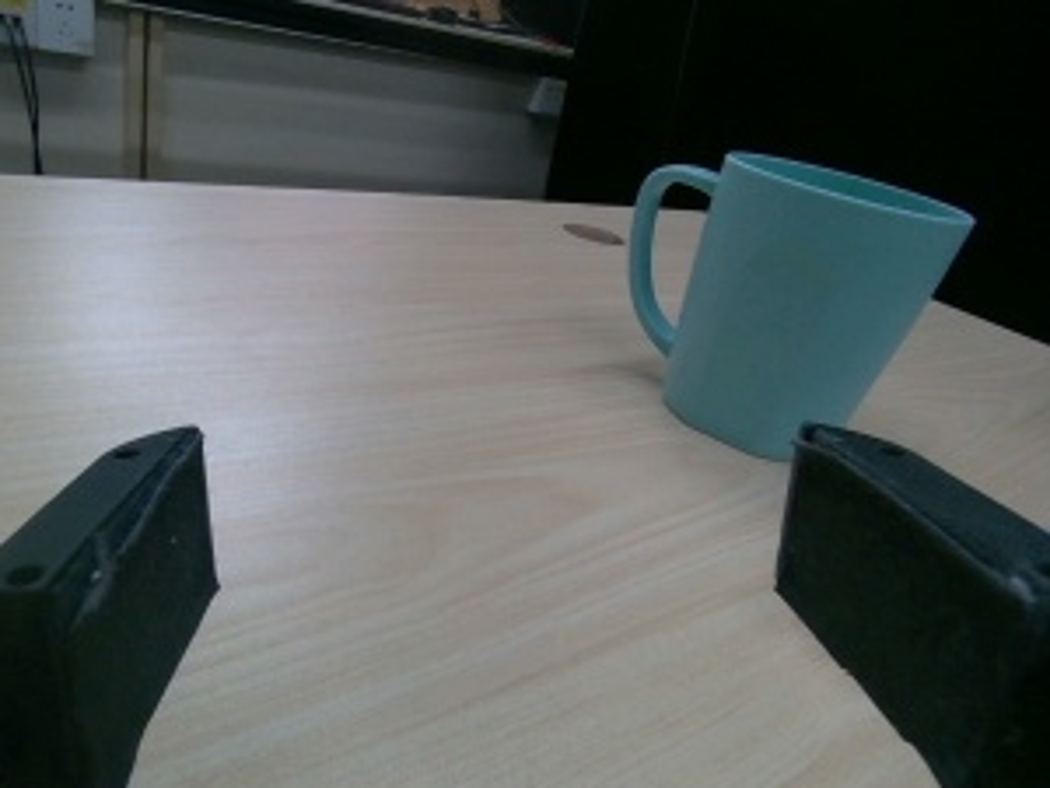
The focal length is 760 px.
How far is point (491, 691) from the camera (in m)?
0.17
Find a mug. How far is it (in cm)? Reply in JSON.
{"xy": [789, 306], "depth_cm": 27.0}
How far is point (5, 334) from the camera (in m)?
0.27
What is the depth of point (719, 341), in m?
0.29
